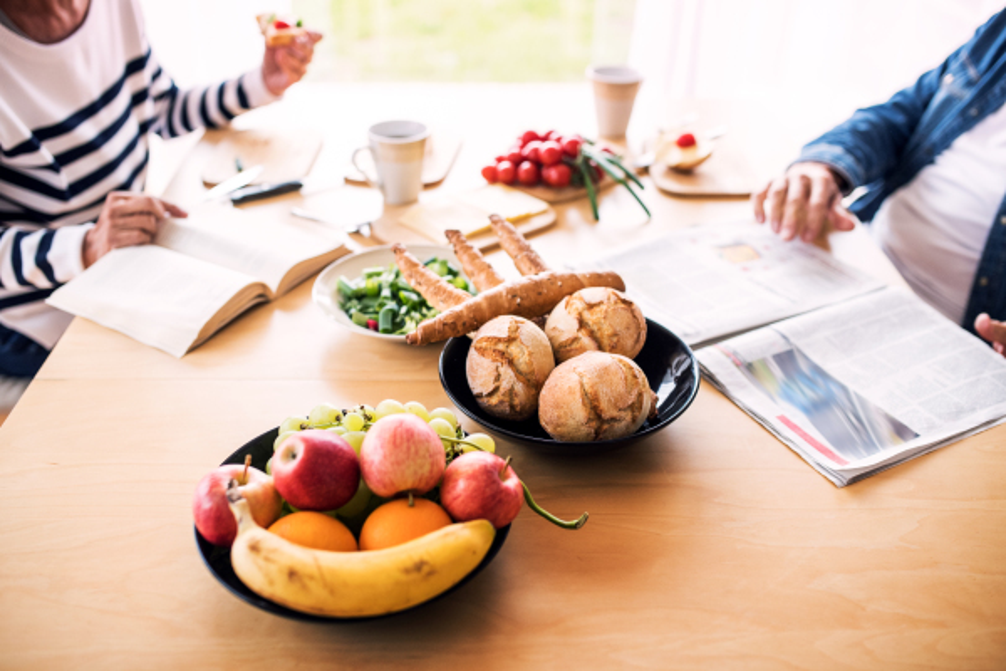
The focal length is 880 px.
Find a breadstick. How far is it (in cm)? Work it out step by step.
Location: (510, 302)
Edge pixels: (406, 336), (617, 274)
Apparent span = sqrt((617 - 406)**2 + (336 - 274)**2) = 220 px
True span ~ 21.2 cm
Depth = focal length * true span / apparent span = 880 * 21.2 / 220 = 84.8 cm
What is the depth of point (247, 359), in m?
0.93
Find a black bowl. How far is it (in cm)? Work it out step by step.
Location: (243, 592)
Edge pixels: (193, 529), (468, 579)
Apparent span = sqrt((468 - 193)**2 + (579 - 529)**2) = 280 px
True span ~ 20.0 cm
Depth = focal length * true span / apparent span = 880 * 20.0 / 280 = 62.9 cm
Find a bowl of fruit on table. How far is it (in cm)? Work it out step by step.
Location: (357, 510)
Edge pixels: (197, 534), (585, 514)
Apparent span = sqrt((585 - 197)**2 + (534 - 514)**2) = 389 px
True span ~ 27.1 cm
Depth = focal length * true span / apparent span = 880 * 27.1 / 389 = 61.3 cm
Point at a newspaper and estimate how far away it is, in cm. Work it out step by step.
Location: (730, 279)
Edge pixels: (579, 265), (881, 282)
Apparent span = sqrt((881 - 579)**2 + (282 - 265)**2) = 302 px
True span ~ 37.9 cm
Depth = focal length * true span / apparent span = 880 * 37.9 / 302 = 110.4 cm
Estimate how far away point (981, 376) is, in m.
0.90
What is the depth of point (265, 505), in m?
0.62
